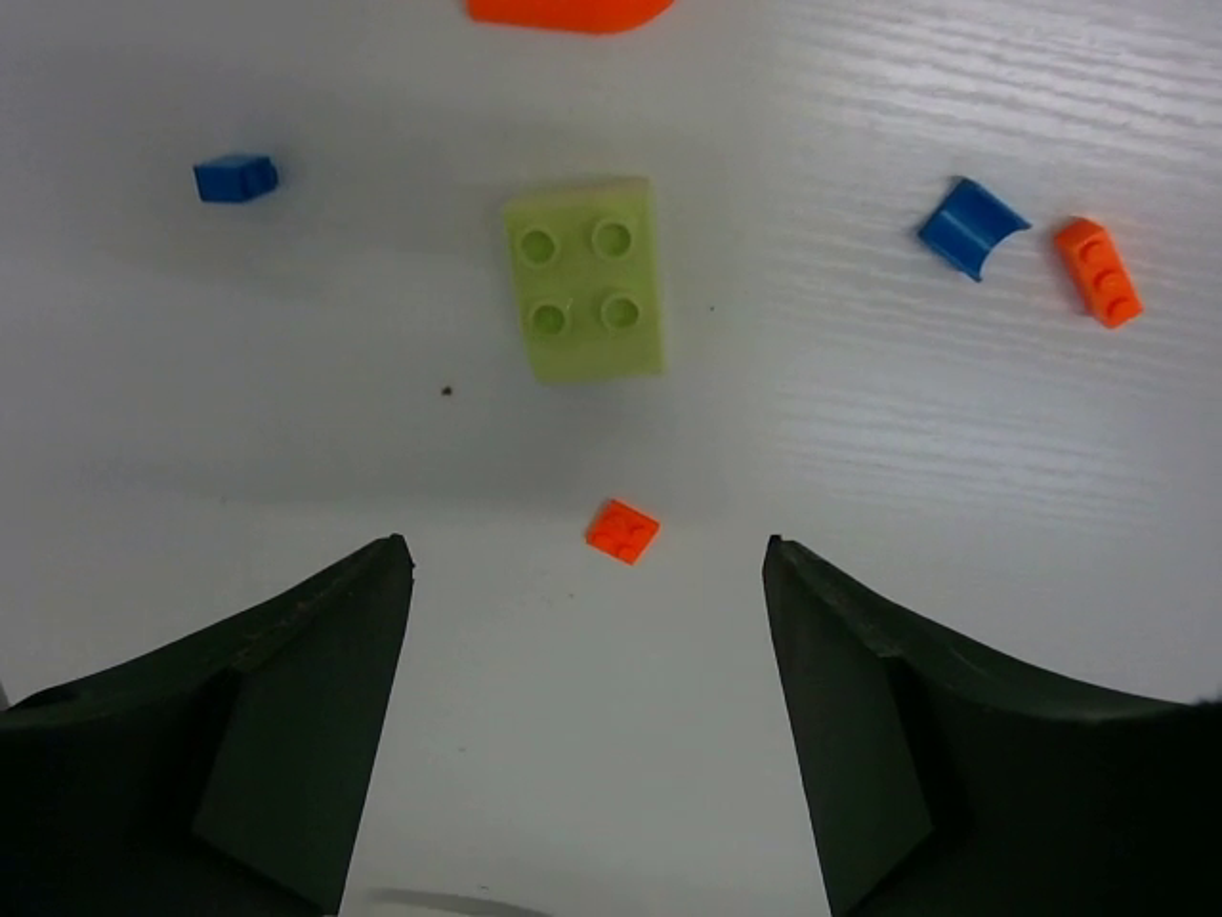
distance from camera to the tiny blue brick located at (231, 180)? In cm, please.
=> Estimated at 16.1 cm.
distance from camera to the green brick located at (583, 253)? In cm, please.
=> Estimated at 16.1 cm.
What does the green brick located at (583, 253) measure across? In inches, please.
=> About 1.2 in across.
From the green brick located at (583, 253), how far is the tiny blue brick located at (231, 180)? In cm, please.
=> My estimate is 7.8 cm.
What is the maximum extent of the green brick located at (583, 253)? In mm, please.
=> It's 43 mm long.
